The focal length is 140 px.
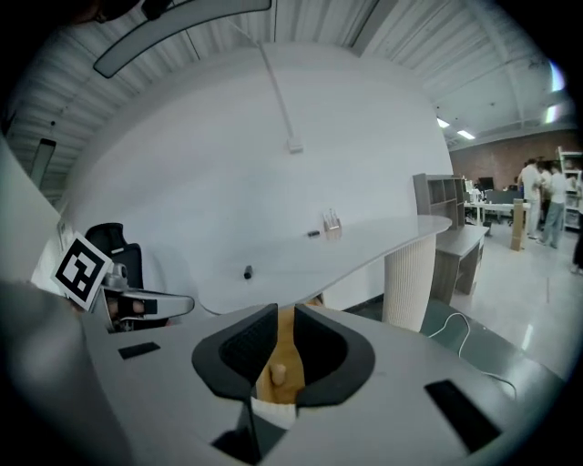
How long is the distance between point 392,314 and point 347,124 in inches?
50.06

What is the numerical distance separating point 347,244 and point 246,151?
0.776 metres

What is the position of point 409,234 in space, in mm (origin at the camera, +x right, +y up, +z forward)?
(456, 3, 427)

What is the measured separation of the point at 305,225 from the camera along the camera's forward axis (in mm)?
846

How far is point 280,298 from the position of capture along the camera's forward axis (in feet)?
0.918

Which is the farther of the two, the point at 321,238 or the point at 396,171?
the point at 396,171

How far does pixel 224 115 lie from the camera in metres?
0.693

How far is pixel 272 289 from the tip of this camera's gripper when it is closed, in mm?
230

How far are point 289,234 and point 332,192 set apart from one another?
0.381m

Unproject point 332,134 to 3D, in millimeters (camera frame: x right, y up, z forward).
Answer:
(289, 677, 778)

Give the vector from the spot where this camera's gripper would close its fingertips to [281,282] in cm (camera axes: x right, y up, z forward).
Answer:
(-1.6, -7.1, 23.9)

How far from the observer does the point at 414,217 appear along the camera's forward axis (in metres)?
0.894

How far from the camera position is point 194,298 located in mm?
843

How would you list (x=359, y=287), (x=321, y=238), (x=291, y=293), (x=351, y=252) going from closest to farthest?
(x=291, y=293)
(x=351, y=252)
(x=321, y=238)
(x=359, y=287)

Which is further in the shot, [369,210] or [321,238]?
[369,210]

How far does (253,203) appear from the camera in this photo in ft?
2.622

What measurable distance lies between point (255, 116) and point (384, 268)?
123.8 cm

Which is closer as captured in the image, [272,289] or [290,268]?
[272,289]

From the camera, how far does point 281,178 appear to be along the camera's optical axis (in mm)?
794

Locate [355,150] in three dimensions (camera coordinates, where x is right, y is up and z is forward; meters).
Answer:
(0.454, 0.583, 0.807)

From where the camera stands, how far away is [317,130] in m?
0.767

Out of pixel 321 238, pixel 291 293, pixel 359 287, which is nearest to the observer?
pixel 291 293

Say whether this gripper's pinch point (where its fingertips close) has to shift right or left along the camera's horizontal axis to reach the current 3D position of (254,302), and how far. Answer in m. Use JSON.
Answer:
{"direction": "left", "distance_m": 0.070}

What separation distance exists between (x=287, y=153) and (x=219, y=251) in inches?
29.59

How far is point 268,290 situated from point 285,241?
0.508 meters

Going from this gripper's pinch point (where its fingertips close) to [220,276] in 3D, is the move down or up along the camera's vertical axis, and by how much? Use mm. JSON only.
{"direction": "down", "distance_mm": 105}

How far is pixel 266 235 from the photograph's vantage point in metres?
0.832
